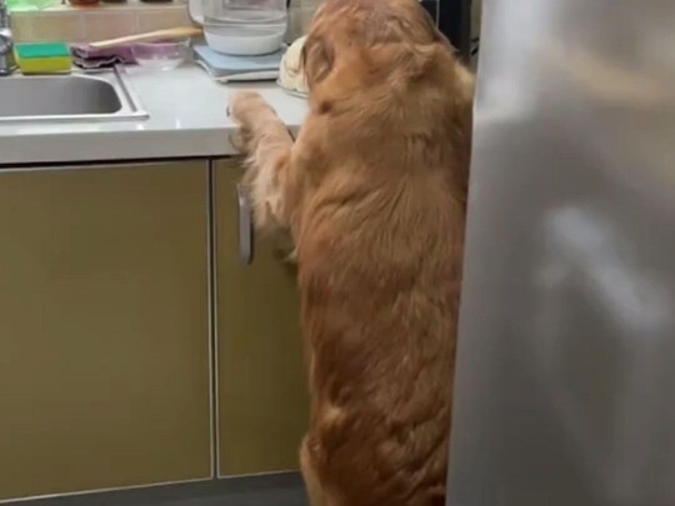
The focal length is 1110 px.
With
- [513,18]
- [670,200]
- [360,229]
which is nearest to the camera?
[670,200]

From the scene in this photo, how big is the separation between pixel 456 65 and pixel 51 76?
2.88ft

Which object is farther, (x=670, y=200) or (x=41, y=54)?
(x=41, y=54)

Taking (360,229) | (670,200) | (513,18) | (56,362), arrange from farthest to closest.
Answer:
(56,362) > (360,229) > (513,18) > (670,200)

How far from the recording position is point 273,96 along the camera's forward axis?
208cm

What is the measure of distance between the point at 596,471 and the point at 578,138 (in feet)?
1.05

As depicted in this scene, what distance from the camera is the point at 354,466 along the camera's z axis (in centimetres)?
167

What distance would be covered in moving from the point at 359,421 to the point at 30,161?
68 centimetres

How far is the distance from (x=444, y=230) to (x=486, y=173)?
0.43 m

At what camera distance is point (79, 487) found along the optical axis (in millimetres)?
2063

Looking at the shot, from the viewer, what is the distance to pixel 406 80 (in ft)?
5.57

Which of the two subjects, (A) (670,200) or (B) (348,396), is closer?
(A) (670,200)

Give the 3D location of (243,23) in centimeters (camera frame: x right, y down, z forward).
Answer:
(-20, -48, 232)

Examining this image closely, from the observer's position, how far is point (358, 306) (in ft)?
5.44

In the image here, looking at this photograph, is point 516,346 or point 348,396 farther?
point 348,396

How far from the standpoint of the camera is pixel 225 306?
2010 mm

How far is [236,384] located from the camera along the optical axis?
6.81ft

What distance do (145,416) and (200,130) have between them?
56 centimetres

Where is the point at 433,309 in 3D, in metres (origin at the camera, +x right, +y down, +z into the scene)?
(0.14, 0.08, 1.63)

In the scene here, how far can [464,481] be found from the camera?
1.37 meters

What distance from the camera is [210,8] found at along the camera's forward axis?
2354 millimetres

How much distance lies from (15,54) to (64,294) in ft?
1.90

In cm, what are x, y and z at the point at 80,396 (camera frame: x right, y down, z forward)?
(-47, 26, 200)
